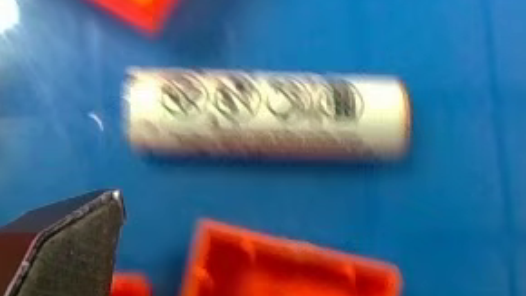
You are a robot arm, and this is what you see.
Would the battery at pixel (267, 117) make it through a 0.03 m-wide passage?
Yes.
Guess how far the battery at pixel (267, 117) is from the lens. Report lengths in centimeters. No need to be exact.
13
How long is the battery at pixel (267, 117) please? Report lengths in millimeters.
51
